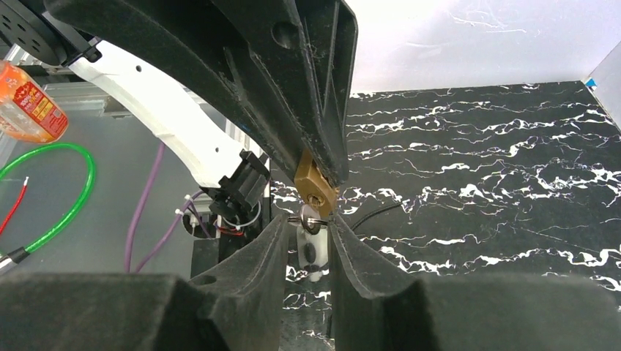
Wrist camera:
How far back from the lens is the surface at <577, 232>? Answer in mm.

It's about 521 mm away.

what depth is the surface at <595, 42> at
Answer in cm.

It's roughly 65.4 cm from the lens.

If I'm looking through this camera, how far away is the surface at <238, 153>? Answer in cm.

I'd say 41.8 cm.

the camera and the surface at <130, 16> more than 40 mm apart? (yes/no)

yes

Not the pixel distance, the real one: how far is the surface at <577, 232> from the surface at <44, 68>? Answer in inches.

Somewhere around 43.9 in.

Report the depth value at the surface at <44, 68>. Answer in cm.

Looks like 70.9 cm.

